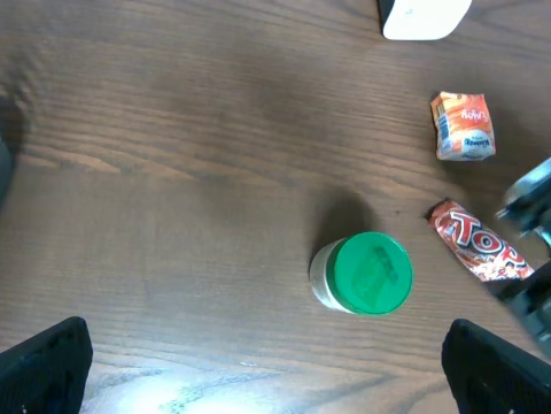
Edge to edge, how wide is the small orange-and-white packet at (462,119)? Best guess: 5.3 centimetres.
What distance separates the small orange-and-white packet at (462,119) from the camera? Close to 39.6 centimetres.
